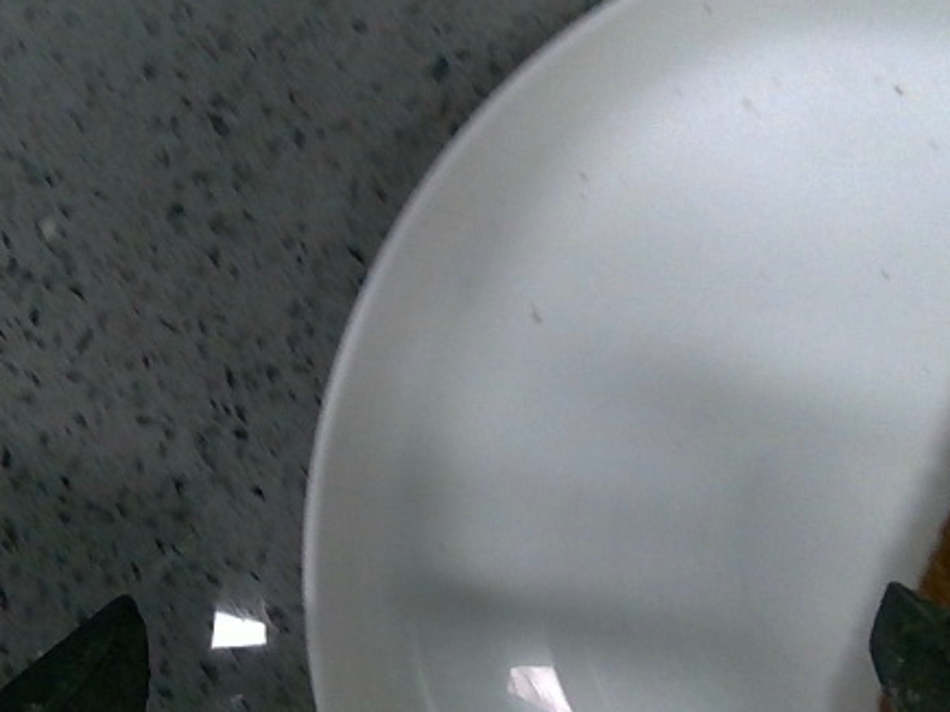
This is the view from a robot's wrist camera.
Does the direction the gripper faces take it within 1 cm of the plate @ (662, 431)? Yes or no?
no
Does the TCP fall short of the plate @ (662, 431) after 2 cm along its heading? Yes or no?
yes
